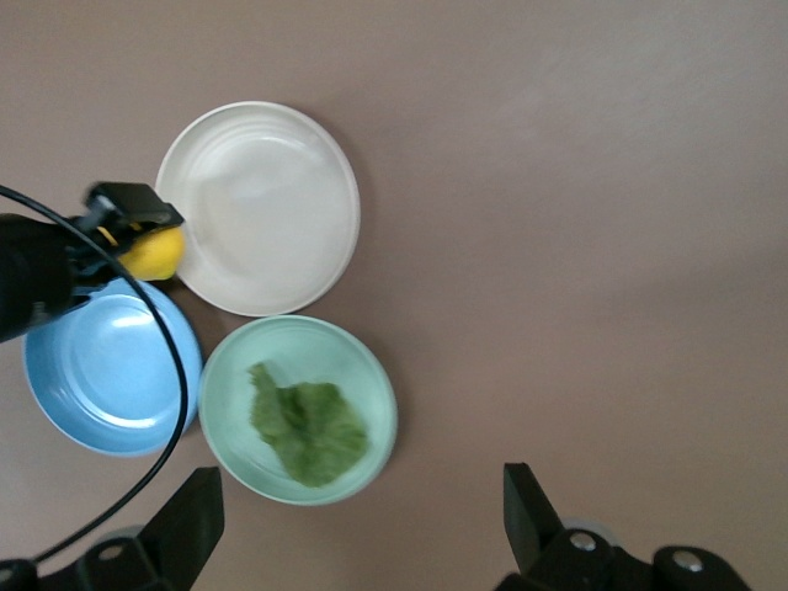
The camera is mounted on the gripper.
Figure out the three-component gripper-frame offset to the lemon at column 154, row 255. Use mm. Count right and up and forward as positive.

[-177, 68, 220]

